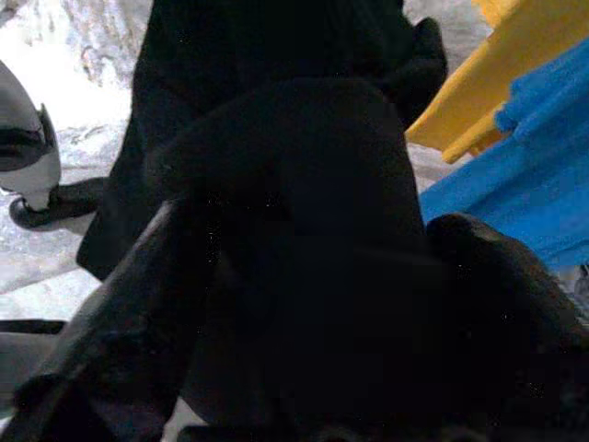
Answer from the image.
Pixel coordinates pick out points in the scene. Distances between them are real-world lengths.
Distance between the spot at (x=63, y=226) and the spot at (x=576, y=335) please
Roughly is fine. That's roughly 795 mm.
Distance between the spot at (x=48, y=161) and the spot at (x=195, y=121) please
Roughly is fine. That's roughly 466 mm.
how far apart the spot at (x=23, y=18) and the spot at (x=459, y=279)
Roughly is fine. Looks like 1061 mm.
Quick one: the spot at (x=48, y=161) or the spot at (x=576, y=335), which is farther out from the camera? It would be the spot at (x=48, y=161).
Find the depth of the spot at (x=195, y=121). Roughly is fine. The depth is 95 mm.
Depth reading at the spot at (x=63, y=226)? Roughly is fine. Estimated at 696 mm.
